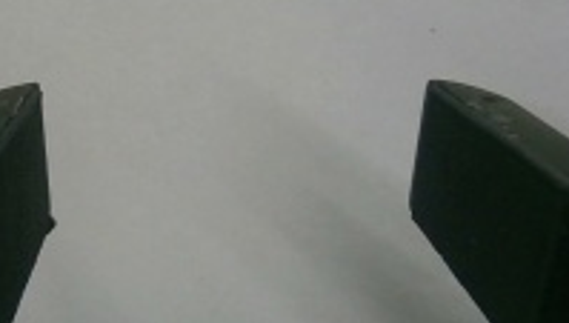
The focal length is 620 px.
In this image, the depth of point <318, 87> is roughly 17.0 centimetres.
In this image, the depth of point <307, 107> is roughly 16.8 centimetres.
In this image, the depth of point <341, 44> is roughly 17.5 centimetres.
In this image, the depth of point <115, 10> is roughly 20.7 centimetres.
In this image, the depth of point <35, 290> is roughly 16.2 centimetres.
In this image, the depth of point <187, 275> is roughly 15.3 centimetres.
